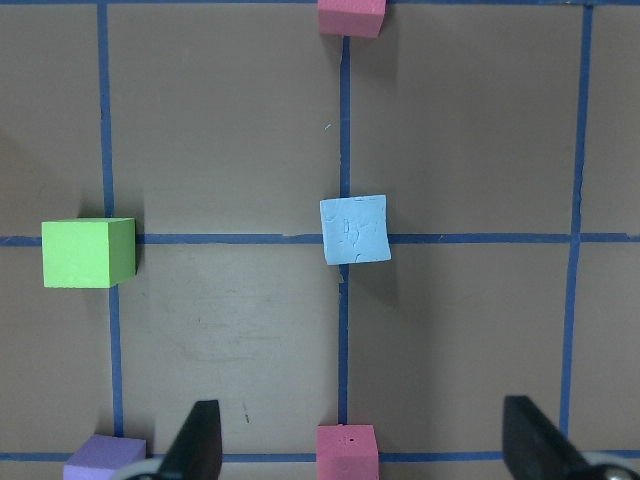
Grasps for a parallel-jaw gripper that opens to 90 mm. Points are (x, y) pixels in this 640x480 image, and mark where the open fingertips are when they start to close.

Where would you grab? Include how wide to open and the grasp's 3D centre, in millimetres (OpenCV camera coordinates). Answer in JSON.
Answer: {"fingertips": [[313, 231], [393, 224]], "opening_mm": 77, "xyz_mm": [30, -14, 450]}

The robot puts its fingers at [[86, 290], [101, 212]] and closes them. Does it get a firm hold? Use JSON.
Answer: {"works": true}

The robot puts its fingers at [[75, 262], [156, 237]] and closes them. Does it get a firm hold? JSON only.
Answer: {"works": false, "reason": "finger_hits_object"}

